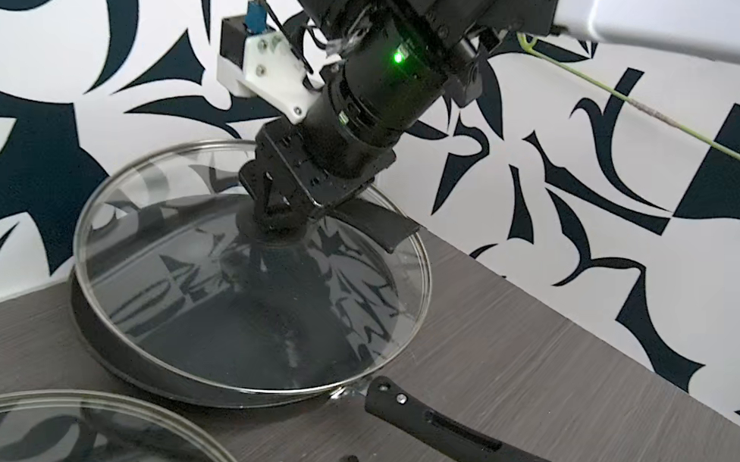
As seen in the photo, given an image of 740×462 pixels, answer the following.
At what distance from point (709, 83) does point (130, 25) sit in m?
0.632

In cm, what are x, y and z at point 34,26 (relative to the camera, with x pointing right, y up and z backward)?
(-31.8, 18.0, -47.9)

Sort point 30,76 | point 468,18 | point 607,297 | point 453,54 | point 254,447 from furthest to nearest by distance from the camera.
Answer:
point 607,297
point 30,76
point 254,447
point 453,54
point 468,18

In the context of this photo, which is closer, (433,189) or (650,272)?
(650,272)

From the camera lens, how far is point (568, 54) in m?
0.677

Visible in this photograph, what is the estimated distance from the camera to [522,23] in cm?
25.7

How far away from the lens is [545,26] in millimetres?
253

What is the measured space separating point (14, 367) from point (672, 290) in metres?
0.747

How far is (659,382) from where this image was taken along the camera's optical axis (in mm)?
629

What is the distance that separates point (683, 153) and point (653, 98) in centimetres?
6.9

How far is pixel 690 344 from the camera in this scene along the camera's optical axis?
661 mm

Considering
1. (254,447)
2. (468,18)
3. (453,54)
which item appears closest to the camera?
(468,18)

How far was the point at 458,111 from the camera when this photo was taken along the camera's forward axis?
2.605 feet

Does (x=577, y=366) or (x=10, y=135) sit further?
(x=577, y=366)

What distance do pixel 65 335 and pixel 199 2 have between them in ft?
1.227

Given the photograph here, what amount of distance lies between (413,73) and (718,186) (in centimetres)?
48.6

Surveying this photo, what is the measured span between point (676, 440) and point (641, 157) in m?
0.312

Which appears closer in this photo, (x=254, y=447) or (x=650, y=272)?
(x=254, y=447)

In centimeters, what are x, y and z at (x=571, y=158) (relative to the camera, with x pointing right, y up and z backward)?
(26.9, 8.9, -70.3)

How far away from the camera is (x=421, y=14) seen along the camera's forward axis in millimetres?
271

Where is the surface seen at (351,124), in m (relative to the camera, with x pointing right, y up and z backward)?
(-0.012, 0.062, -0.322)

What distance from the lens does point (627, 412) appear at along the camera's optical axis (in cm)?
57.6

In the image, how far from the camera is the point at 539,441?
0.515 metres
